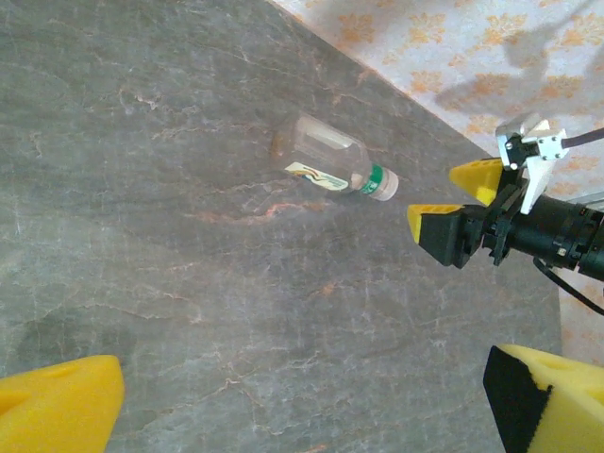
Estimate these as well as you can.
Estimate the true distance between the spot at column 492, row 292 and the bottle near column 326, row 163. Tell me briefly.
About 39.6 cm.
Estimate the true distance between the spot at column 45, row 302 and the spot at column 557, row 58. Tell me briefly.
About 65.4 cm.
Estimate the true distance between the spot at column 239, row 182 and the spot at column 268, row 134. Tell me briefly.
About 7.6 cm.
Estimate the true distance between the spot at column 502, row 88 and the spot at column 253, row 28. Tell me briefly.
About 38.0 cm.
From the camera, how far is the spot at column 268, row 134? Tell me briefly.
About 43.9 cm.
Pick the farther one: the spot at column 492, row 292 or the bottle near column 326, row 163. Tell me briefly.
My answer is the spot at column 492, row 292.
